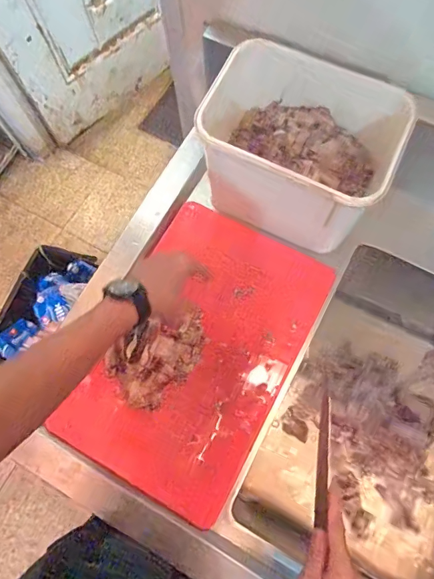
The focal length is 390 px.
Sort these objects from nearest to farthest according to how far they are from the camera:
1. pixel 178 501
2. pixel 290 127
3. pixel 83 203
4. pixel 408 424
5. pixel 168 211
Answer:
1. pixel 178 501
2. pixel 290 127
3. pixel 168 211
4. pixel 408 424
5. pixel 83 203

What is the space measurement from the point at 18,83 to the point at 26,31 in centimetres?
17.7

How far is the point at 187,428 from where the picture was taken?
60.0 cm

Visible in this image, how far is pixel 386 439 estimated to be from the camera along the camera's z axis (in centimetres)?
80.8

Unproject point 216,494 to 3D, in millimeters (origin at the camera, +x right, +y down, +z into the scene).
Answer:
(-1, 300, 578)

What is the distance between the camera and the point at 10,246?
5.380 ft

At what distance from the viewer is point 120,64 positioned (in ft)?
5.324

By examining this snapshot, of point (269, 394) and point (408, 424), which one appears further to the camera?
point (408, 424)

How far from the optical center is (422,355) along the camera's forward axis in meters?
0.814

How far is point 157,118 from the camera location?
185.9 cm

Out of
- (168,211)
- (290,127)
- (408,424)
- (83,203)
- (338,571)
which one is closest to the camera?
(338,571)

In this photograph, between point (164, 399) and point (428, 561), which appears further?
point (428, 561)

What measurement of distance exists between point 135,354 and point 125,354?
0.048ft

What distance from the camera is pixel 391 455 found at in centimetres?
80.2

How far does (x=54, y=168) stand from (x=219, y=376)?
4.486 feet

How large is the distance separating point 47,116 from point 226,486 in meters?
1.561

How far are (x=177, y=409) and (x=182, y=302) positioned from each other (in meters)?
0.164

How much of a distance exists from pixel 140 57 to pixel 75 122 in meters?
0.384

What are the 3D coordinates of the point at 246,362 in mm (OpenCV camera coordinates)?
(47, 116, 629)

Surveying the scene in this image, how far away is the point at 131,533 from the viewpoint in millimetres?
555

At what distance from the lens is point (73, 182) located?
162.2cm

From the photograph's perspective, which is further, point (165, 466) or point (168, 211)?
point (168, 211)

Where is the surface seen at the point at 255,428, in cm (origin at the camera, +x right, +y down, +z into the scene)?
(5.9, 21.3, 60.3)
